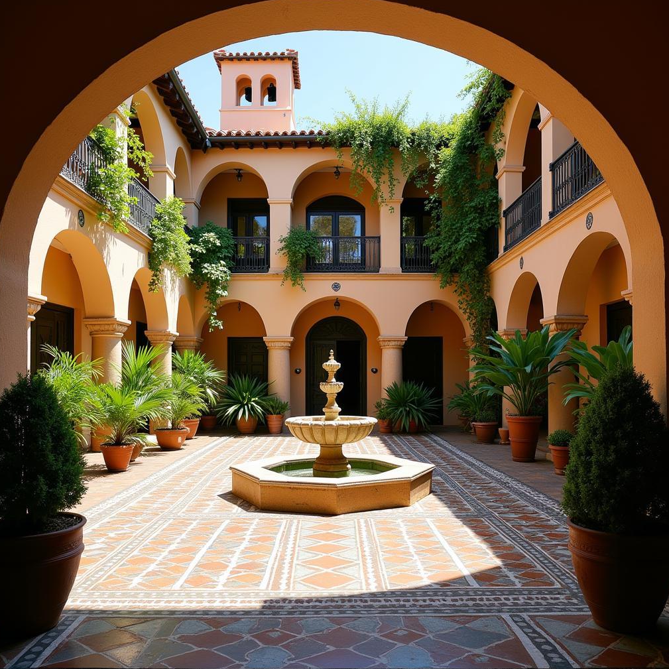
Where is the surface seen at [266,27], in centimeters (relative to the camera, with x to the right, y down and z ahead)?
(-46, -209, 420)

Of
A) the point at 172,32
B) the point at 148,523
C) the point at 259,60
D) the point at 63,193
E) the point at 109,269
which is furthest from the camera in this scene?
the point at 259,60

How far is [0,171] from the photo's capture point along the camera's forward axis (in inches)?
150

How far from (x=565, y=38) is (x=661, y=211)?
123 cm

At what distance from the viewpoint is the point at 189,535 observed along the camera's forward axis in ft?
20.0

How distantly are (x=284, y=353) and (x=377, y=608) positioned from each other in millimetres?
13026

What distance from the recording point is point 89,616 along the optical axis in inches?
157

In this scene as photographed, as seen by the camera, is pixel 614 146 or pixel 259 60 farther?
pixel 259 60

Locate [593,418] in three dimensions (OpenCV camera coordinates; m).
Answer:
(1.57, 0.51, 3.73)

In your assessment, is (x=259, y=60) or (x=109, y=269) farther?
(x=259, y=60)

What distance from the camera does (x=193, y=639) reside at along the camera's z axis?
12.0ft

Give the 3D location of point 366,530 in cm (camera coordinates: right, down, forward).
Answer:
(32, 198, 624)

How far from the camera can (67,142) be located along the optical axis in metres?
4.15

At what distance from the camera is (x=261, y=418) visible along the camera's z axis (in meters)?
16.1

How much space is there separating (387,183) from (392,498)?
1134cm

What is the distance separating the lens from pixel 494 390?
1122cm

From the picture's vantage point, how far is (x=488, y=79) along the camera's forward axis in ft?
41.7

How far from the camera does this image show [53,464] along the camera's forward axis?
3.63m

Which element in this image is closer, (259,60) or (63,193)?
(63,193)

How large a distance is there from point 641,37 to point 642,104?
0.41 meters

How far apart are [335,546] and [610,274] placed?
937 centimetres

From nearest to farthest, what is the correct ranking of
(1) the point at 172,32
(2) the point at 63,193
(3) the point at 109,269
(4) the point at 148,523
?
1. (1) the point at 172,32
2. (4) the point at 148,523
3. (2) the point at 63,193
4. (3) the point at 109,269

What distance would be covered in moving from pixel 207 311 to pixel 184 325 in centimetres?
72
